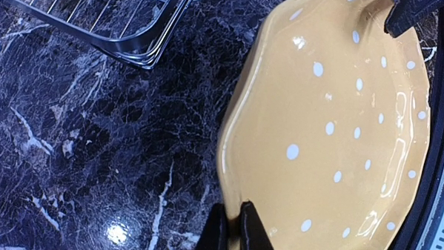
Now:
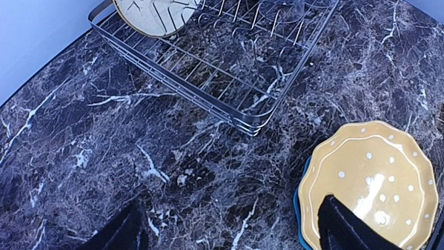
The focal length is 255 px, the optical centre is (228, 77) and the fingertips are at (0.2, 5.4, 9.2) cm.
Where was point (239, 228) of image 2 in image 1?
[155, 208]
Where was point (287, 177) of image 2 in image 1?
[213, 124]
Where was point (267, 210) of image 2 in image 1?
[190, 177]
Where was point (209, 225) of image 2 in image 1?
[115, 209]
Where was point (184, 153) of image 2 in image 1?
[66, 107]
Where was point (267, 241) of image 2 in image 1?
[198, 221]
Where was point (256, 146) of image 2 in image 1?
[162, 82]
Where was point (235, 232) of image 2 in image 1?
[152, 214]
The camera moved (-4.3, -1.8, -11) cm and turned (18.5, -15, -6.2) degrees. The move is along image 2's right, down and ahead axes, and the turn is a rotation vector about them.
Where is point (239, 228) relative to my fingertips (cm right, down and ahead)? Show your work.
Same point in image 1: (155, 208)
Lens distortion: too large to triangulate
Depth ~ 26.7 cm
Right of the camera ~ 1.3 cm
Down from the camera ~ 18.0 cm
Offset = (right, down, depth) - fingertips = (1.3, 18.0, 26.7) - (0.2, 5.4, 9.2) = (1.1, 12.6, 17.5) cm
Between the fingers? no
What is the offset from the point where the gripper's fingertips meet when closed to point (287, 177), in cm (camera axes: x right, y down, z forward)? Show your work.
Same point in image 1: (213, 124)
Lens distortion: too large to triangulate
Depth ~ 30.0 cm
Right of the camera ~ 7.6 cm
Down from the camera ~ 12.7 cm
Offset = (right, down, depth) - fingertips = (7.6, 12.7, 30.0) - (0.2, 5.4, 9.2) = (7.4, 7.3, 20.8) cm
Between the fingers? no
